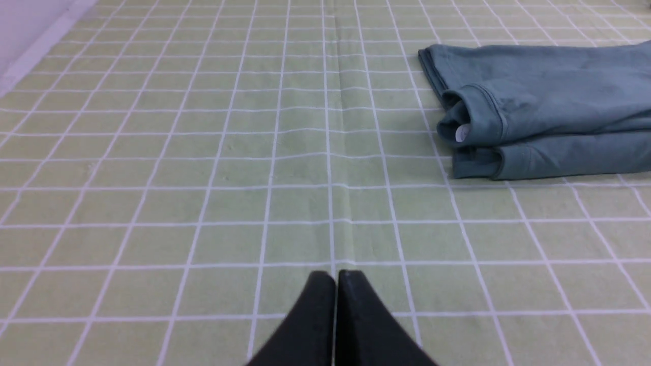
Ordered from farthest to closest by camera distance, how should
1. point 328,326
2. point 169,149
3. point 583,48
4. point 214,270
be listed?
point 583,48 > point 169,149 > point 214,270 > point 328,326

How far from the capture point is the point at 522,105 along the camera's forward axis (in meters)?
0.38

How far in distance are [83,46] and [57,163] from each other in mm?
242

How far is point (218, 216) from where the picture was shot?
1.113 feet

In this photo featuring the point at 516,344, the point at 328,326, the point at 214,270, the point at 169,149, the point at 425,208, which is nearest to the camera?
the point at 328,326

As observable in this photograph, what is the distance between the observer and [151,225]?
332 mm

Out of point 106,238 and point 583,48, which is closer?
point 106,238

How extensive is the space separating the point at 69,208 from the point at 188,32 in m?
0.33

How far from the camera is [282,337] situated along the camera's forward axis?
0.08 m

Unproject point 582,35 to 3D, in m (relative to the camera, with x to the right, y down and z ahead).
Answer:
(0.328, -0.198, 0.593)

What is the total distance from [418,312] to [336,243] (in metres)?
0.07

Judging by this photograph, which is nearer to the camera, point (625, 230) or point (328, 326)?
point (328, 326)

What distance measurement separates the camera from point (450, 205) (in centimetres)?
35.0

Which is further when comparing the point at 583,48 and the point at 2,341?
the point at 583,48

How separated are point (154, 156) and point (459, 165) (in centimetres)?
25.5

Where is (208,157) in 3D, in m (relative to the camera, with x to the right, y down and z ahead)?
(-0.102, -0.027, 0.393)

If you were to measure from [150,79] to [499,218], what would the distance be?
0.38 m

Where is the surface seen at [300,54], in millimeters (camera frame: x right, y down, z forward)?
(-32, -161, 547)

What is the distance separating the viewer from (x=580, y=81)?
16.73 inches

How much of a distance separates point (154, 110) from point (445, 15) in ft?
1.36

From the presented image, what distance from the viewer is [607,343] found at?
26.1 centimetres

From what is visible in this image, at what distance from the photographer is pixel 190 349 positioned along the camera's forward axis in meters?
0.26

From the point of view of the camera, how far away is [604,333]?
10.50 inches
